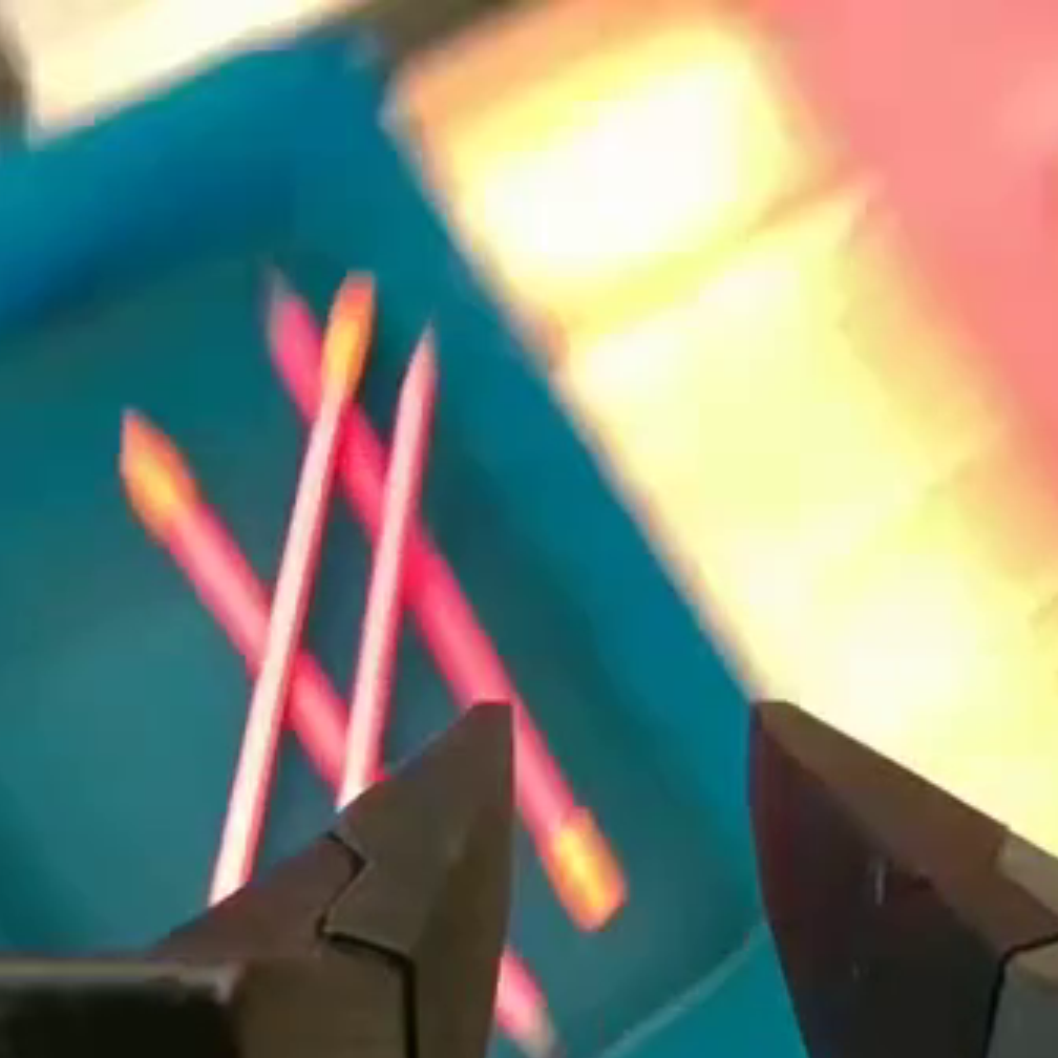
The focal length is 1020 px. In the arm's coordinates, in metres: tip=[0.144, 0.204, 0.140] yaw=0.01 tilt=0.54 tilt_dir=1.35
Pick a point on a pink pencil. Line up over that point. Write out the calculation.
Pink pencil: at (571, 848)
Spot straight below the gripper: (515, 756)
Gap right in the picture ≈ 0.014 m
Gap up in the picture ≈ -0.023 m
Picture right, in the arm's axes = (cos(yaw), sin(yaw)) = (cos(0.01), sin(0.01)) = (1.000, 0.010)
Picture up, in the arm's axes = (-sin(yaw), cos(yaw)) = (-0.010, 1.000)
Move = gap right × picture right + gap up × picture up = 0.014 × (1.000, 0.010) + (-0.023) × (-0.010, 1.000) = (0.014, -0.023) m
Target = tip + move = (0.144, 0.204) + (0.014, -0.023) = (0.158, 0.181) m
Distance to move = √(0.014² + (-0.023)²) = 0.027 m
Already lined up (within 0.02 m)? 0.027 ≥ 0.02, so no
